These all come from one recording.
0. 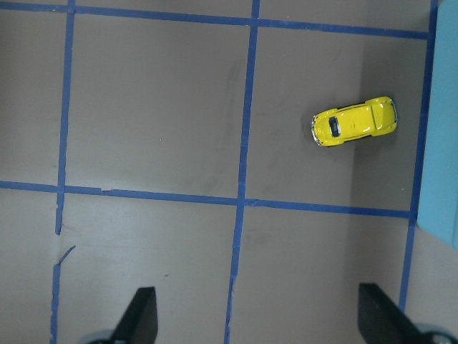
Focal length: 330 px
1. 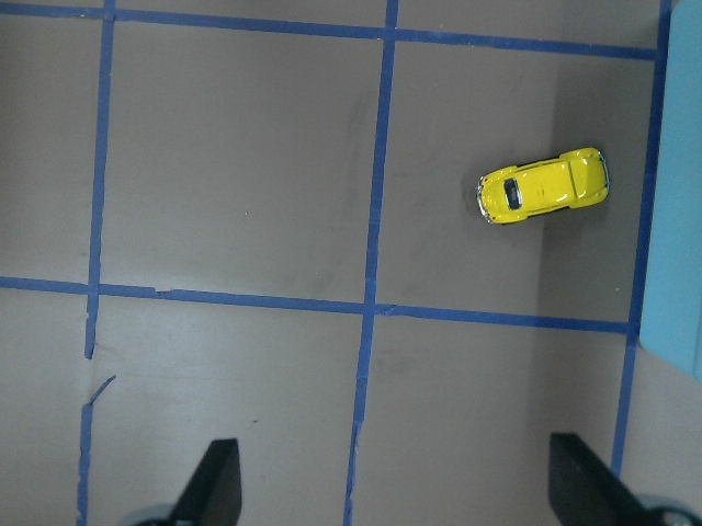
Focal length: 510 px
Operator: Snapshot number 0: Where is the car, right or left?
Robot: right
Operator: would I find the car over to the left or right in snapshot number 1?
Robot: right
